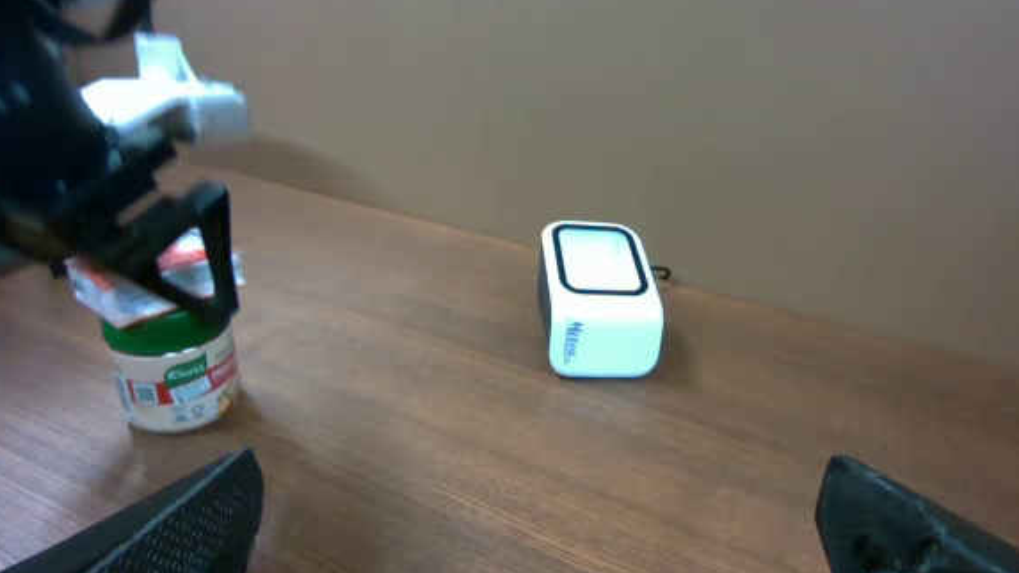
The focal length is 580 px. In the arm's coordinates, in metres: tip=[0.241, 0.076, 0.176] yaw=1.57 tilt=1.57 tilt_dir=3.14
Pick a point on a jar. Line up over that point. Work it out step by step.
Jar: at (173, 351)
Going straight down, the gripper lands: below the image
Gap right in the image ≈ -0.200 m
Gap up in the image ≈ 0.208 m
Image right, in the arm's axes = (cos(yaw), sin(yaw)) = (cos(1.57), sin(1.57)) = (0.001, 1.000)
Image up, in the arm's axes = (-sin(yaw), cos(yaw)) = (-1.000, 0.001)
Move = gap right × image right + gap up × image up = -0.200 × (0.001, 1.000) + 0.208 × (-1.000, 0.001) = (-0.208, -0.200) m
New position = tip + move = (0.241, 0.076) + (-0.208, -0.200) = (0.033, -0.124) m
Distance to move = √((-0.208)² + (-0.200)²) = 0.289 m
Lined up to begin with (within 0.02 m)? 0.289 ≥ 0.02, so no
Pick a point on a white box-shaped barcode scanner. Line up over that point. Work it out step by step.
White box-shaped barcode scanner: at (600, 299)
Going straight down, the gripper lands: below the image
Gap right in the image ≈ 0.059 m
Gap up in the image ≈ 0.326 m
Image right, in the arm's axes = (cos(yaw), sin(yaw)) = (cos(1.57), sin(1.57)) = (0.001, 1.000)
Image up, in the arm's axes = (-sin(yaw), cos(yaw)) = (-1.000, 0.001)
Move = gap right × image right + gap up × image up = 0.059 × (0.001, 1.000) + 0.326 × (-1.000, 0.001) = (-0.326, 0.059) m
New position = tip + move = (0.241, 0.076) + (-0.326, 0.059) = (-0.085, 0.135) m
Distance to move = √((-0.326)² + 0.059²) = 0.331 m
Lined up to begin with (within 0.02 m)? 0.331 ≥ 0.02, so no
